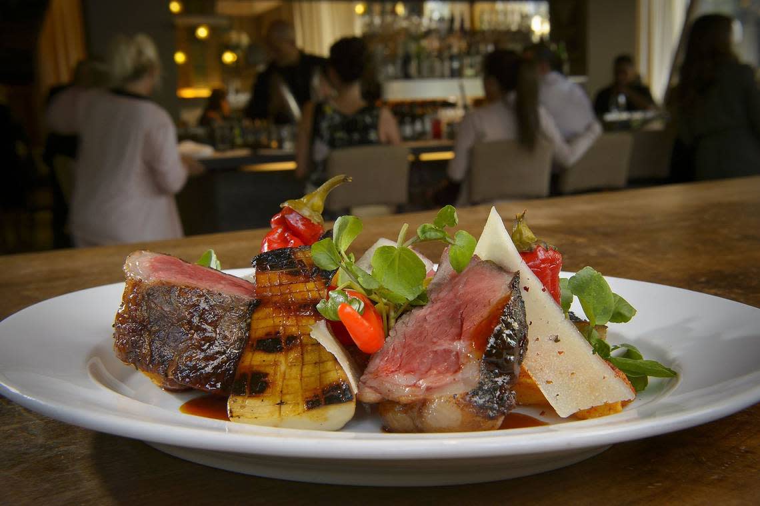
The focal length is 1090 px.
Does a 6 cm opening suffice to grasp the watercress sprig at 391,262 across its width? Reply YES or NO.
YES.

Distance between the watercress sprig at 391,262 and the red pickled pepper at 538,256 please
6.4 cm.

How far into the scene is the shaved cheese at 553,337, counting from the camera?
40.2 cm.

